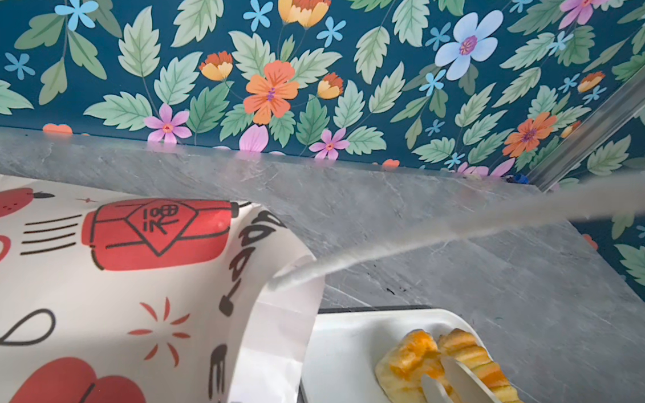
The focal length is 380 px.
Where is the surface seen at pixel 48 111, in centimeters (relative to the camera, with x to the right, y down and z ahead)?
(-31.2, -9.8, 38.0)

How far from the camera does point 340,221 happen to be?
499mm

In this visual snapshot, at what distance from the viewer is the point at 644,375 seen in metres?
0.567

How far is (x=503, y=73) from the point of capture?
636 millimetres

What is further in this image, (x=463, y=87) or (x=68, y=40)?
(x=463, y=87)

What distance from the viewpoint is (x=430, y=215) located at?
60.1 centimetres

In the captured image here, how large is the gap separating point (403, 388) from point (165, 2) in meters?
0.405

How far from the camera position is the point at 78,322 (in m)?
0.144

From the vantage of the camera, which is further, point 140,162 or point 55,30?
point 140,162

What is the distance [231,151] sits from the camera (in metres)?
0.512

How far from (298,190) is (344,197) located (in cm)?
6.8

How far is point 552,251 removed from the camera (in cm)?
68.1

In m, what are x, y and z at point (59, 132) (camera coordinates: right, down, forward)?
(-0.307, -0.077, 0.391)

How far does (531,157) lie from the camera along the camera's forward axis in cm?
82.4

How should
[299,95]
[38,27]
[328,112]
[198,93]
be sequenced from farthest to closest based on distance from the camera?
1. [328,112]
2. [299,95]
3. [198,93]
4. [38,27]

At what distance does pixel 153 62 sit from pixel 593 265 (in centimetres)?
70.7

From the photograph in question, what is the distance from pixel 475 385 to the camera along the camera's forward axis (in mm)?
323

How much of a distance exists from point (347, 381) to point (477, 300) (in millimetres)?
235

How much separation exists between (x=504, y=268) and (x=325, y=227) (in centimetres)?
26.8

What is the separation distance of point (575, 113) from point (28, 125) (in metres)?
0.846

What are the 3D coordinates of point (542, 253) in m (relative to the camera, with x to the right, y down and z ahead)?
(0.313, 0.074, 0.665)

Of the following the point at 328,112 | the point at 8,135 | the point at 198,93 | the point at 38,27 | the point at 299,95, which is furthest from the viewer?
the point at 328,112

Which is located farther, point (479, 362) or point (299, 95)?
point (299, 95)
